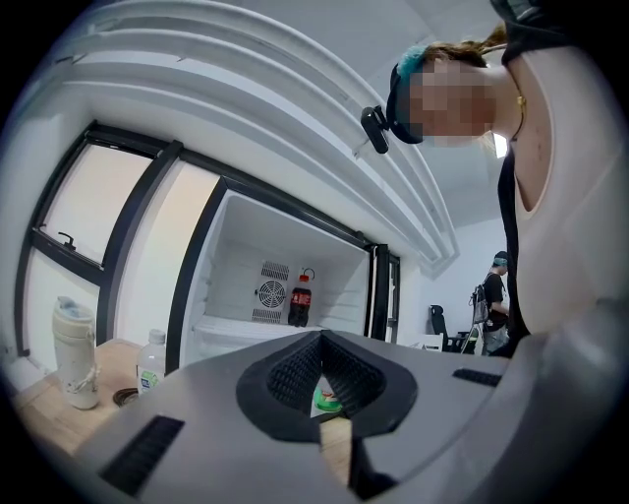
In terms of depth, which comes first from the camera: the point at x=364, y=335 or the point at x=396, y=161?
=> Of the point at x=364, y=335 and the point at x=396, y=161, nearest the camera position is the point at x=364, y=335.
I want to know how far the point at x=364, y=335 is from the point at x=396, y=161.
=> Measured in 3D, the distance from the point at x=364, y=335 to the point at x=396, y=161 is 112.6 centimetres.
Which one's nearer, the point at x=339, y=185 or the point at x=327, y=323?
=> Measured from the camera, the closer of the point at x=339, y=185 and the point at x=327, y=323 is the point at x=327, y=323.
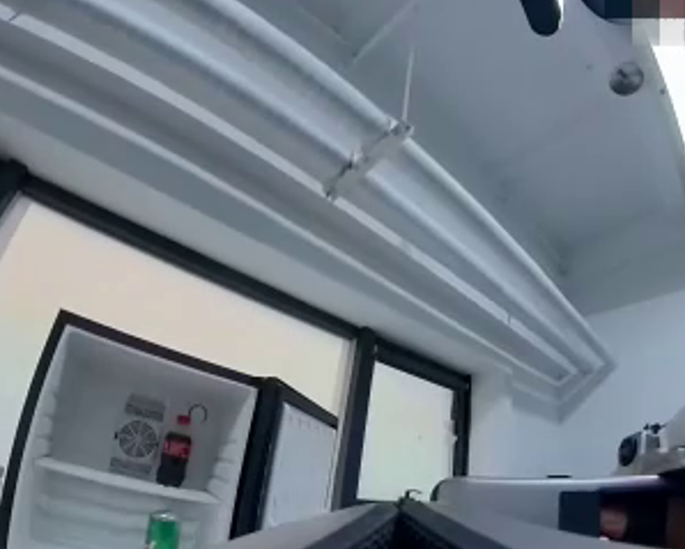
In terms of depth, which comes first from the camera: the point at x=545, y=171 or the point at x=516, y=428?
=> Of the point at x=545, y=171 and the point at x=516, y=428, nearest the camera position is the point at x=516, y=428.
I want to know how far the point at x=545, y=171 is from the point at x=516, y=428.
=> Measured in 3D, the distance from the point at x=545, y=171 to the point at x=516, y=428 is 189.1 centimetres.
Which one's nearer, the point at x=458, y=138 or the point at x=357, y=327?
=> Measured from the camera, the closer of the point at x=458, y=138 and the point at x=357, y=327 is the point at x=357, y=327.
